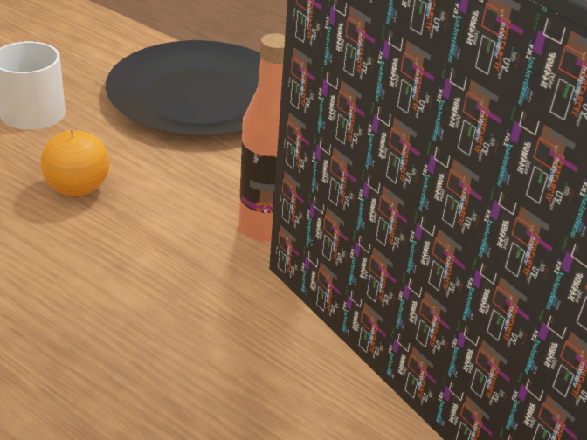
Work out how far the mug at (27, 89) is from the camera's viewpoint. 110.0 cm
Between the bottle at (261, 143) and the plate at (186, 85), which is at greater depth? the plate
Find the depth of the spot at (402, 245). 60.3 cm
